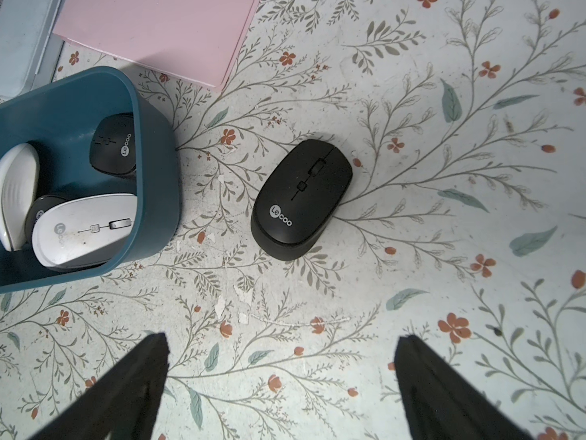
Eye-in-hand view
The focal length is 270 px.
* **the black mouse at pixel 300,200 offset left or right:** Right: 1.1 centimetres.
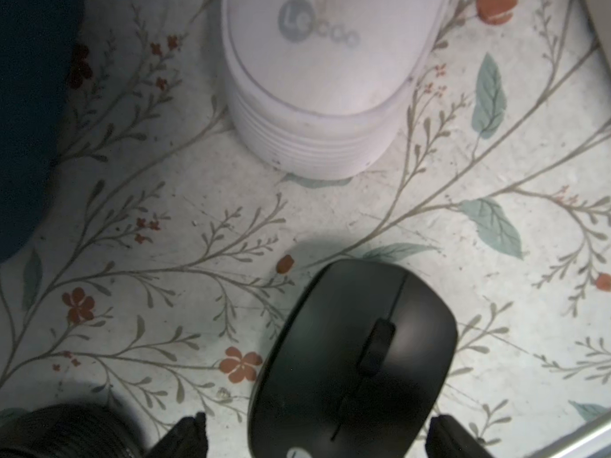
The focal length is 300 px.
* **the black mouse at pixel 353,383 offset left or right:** Right: 1.3 centimetres.
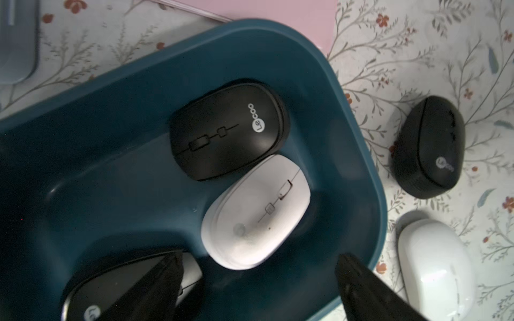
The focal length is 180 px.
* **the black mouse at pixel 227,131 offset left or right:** Left: 2.1 centimetres.
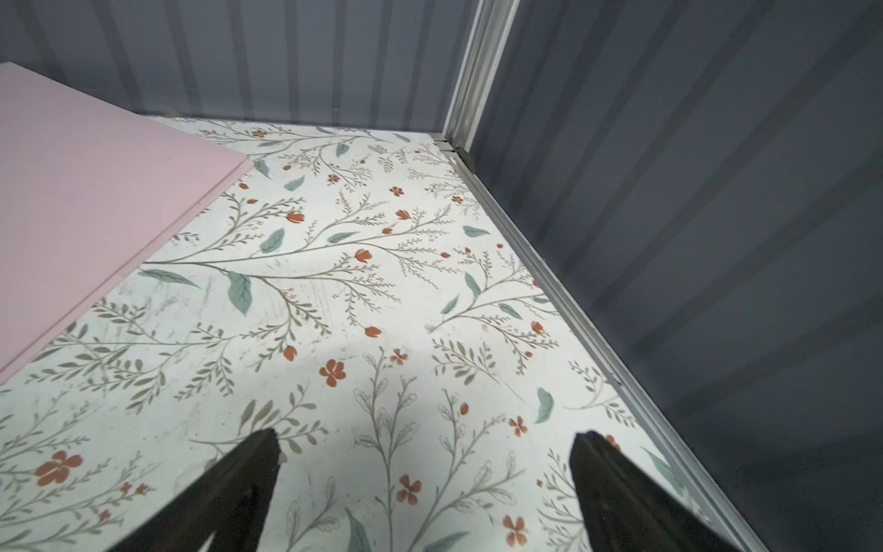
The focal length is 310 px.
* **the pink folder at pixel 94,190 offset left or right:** Left: 26.3 centimetres.
